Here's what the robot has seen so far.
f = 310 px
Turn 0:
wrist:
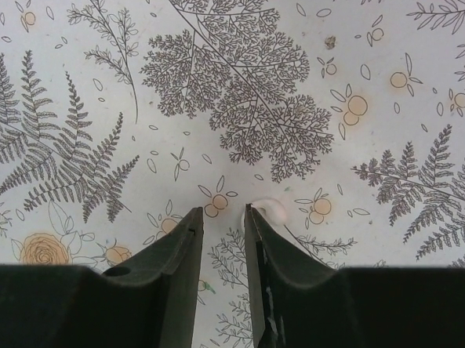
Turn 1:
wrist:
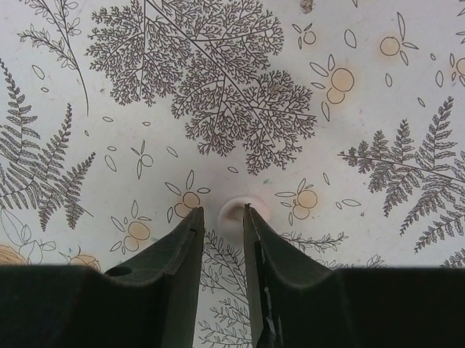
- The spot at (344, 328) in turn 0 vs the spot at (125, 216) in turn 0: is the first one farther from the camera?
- no
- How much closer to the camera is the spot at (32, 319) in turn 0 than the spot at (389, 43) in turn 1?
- 10.7 centimetres
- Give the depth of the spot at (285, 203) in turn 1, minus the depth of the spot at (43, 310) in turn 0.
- 12.9 centimetres
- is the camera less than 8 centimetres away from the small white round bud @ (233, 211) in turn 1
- no
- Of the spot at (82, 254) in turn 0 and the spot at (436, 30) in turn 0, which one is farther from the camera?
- the spot at (82, 254) in turn 0
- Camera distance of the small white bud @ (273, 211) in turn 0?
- approximately 18.6 centimetres
